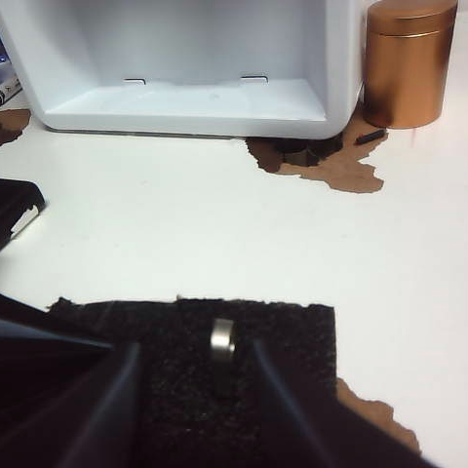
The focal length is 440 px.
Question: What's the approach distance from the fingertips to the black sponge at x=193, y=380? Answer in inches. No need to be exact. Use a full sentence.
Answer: In the pointing direction, the distance still to close between the jaws and the black sponge at x=193, y=380 is 1 inch.

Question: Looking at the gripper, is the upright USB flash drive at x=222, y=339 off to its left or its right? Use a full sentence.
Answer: In the photo, the upright USB flash drive at x=222, y=339 is found to the right of the gripper.

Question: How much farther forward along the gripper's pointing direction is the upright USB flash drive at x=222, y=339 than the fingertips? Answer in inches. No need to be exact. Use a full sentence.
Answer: Along the gripper's pointing direction, the upright USB flash drive at x=222, y=339 lies ahead of the fingertips by 1 inch.

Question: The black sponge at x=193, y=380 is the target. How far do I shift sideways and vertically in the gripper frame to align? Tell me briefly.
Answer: Move 1.0 cm to the right and 2.1 cm down.

